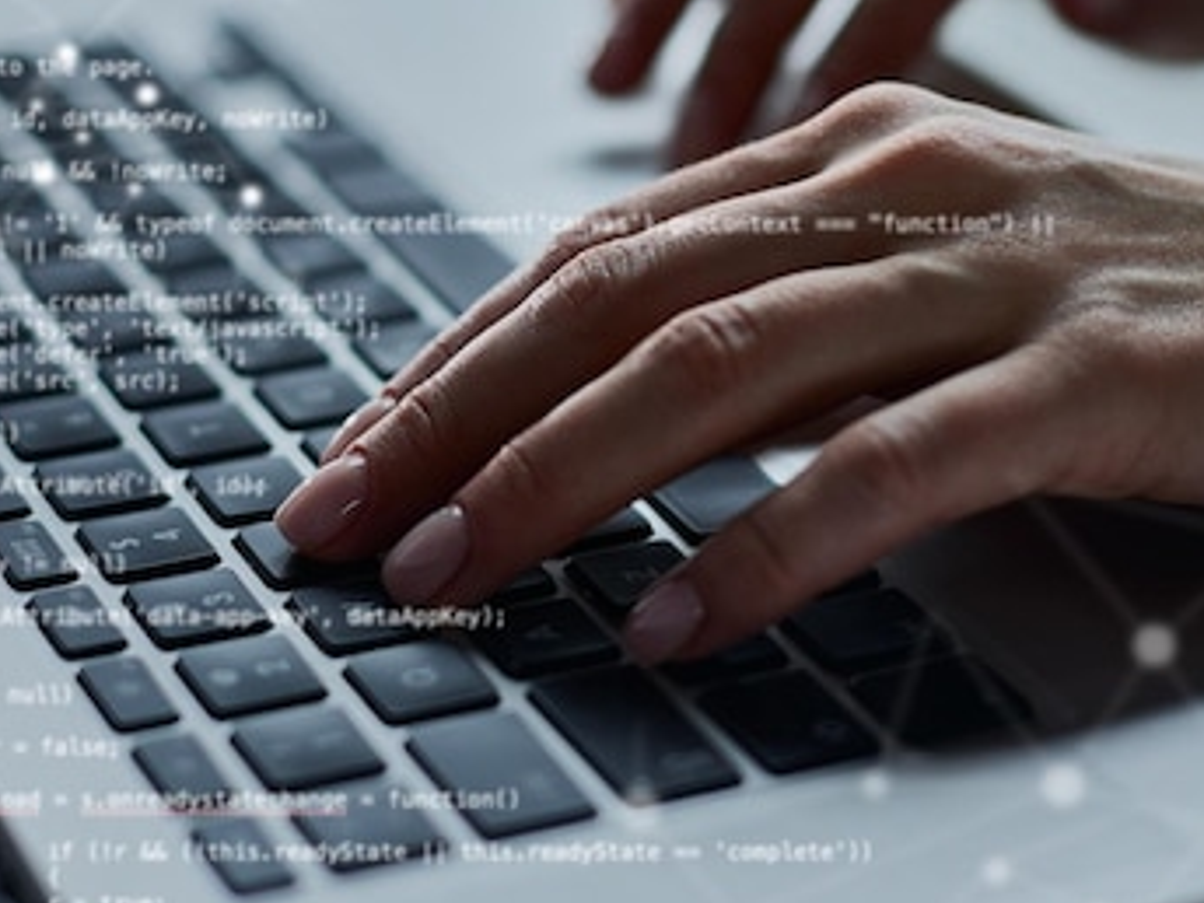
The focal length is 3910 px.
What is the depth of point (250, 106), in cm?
65.1
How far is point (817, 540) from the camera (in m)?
0.506
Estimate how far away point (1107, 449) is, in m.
0.527
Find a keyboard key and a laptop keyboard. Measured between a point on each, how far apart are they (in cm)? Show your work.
Keyboard key: at (635, 736), depth: about 49.0 cm
Laptop keyboard: at (204, 407), depth: about 55.7 cm
Difference across the image: about 7.4 cm
Depth difference = 55.7 - 49.0 = 6.7 cm
Distance = sqrt(difference across the image^2 + depth difference^2) = sqrt(7.4^2 + 6.7^2) = 10.0 cm
